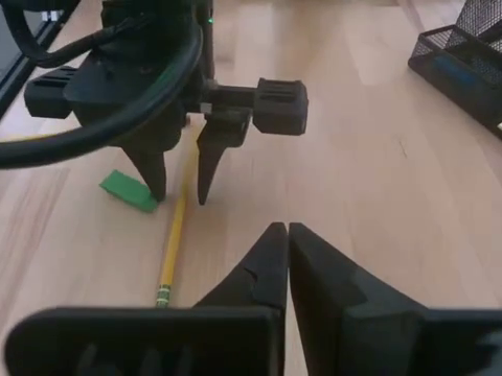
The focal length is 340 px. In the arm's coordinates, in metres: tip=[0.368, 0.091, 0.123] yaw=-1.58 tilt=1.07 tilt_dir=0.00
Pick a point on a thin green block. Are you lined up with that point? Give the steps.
Thin green block: pixel (118, 184)
Where the gripper would land if lowered straight down: (276, 354)
Error right in the picture ≈ -0.128 m
Error up in the picture ≈ 0.129 m
Picture right, in the arm's axes = (cos(yaw), sin(yaw)) = (cos(-1.58), sin(-1.58)) = (-0.009, -1.000)
Picture up, in the arm's axes = (-sin(yaw), cos(yaw)) = (1.000, -0.009)
Move = error right × picture right + error up × picture up = -0.128 × (-0.009, -1.000) + 0.129 × (1.000, -0.009) = (0.130, 0.127) m
Goal = tip + move = (0.368, 0.091) + (0.130, 0.127) = (0.498, 0.218) m
Distance to move = √(0.130² + 0.127²) = 0.182 m
Lined up (within 0.02 m)? 0.182 ≥ 0.02, so no
